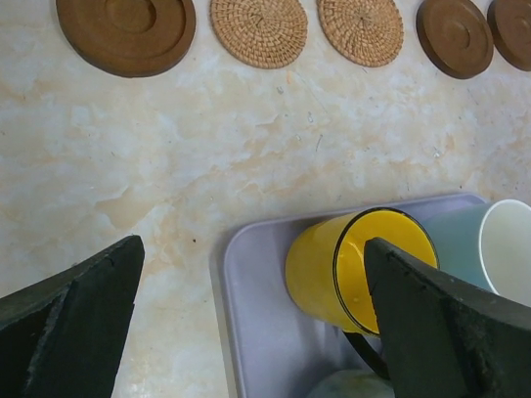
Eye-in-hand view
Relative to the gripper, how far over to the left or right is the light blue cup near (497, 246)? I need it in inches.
Looks like 8.1 inches right.

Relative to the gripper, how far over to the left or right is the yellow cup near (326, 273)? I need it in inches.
Looks like 1.9 inches right.

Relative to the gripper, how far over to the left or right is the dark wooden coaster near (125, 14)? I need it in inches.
Looks like 4.2 inches left.

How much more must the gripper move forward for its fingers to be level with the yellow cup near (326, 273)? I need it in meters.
0.042 meters along the approach axis.

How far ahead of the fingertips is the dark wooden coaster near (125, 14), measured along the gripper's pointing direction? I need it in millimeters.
234 millimeters.

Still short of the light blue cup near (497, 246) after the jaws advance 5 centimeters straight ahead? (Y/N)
Y

